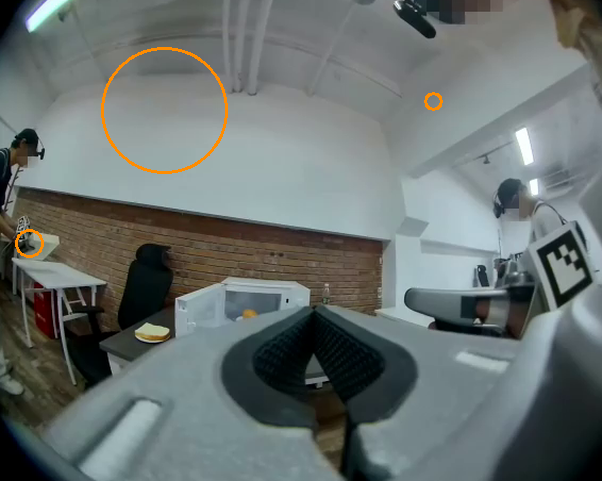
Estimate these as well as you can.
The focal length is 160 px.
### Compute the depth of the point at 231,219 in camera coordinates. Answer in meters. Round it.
1.2

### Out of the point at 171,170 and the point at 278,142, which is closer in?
point at 171,170

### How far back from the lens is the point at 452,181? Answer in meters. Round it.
2.1

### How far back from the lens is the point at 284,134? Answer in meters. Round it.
1.3

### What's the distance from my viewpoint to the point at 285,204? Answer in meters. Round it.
1.2

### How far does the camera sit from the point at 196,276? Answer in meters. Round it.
1.1

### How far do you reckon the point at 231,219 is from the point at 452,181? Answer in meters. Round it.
3.5

